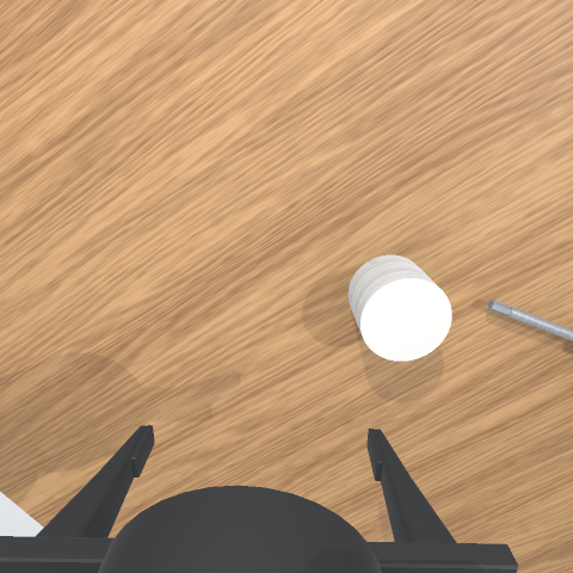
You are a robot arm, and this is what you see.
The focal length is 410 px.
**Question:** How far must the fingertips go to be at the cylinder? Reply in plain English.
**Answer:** I'd put it at 7.7 centimeters.

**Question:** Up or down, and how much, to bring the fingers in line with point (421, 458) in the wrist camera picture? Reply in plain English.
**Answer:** Target offset 8.4 centimeters down.

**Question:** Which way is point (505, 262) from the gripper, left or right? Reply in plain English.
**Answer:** Right, I think.

